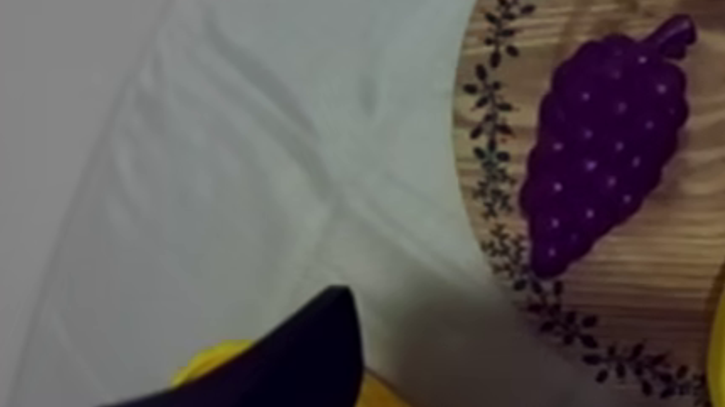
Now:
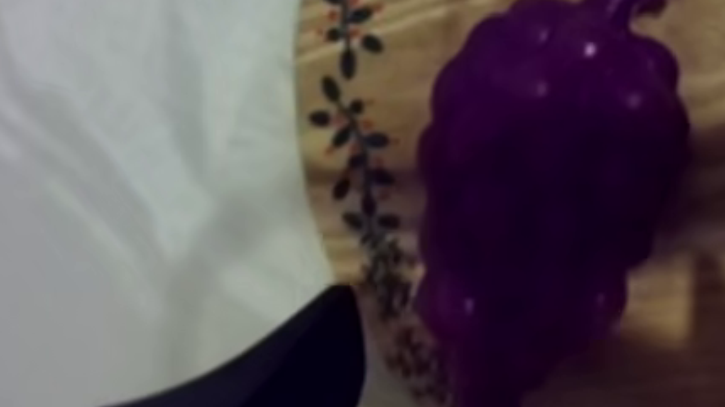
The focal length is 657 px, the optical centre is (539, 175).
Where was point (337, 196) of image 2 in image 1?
[472, 137]
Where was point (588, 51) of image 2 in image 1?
[642, 60]
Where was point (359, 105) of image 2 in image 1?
[497, 85]
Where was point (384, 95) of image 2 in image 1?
[514, 81]
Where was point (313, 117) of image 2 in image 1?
[466, 87]
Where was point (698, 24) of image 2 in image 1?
[702, 68]
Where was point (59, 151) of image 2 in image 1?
[247, 87]
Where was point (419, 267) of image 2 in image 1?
[518, 184]
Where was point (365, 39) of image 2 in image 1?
[508, 47]
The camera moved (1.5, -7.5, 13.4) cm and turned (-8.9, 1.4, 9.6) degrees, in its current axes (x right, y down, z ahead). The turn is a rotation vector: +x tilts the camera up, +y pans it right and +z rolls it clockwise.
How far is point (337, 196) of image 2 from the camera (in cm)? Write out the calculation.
Same point in image 1: (472, 137)
Lens distortion: too large to triangulate
Estimated depth ≈ 21.1 cm
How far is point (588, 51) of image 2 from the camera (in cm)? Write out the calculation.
Same point in image 1: (642, 60)
Lens distortion: small
Corrected for the turn = (642, 60) rotated by (8.9, -1.4, -9.6) degrees = (600, -63)
Parallax in y = -63 - 51 = -114 px
Pixels from centre = -63 - 175 = -238 px
Depth = (focal length × move down - pixels from centre × move ahead) / parallax = (657 × (-7.5) - (-238) × 13.4) / (-114) = (-4927.5 - (-3189.2)) / (-114) = -1738.3 / (-114) = 15.2 cm
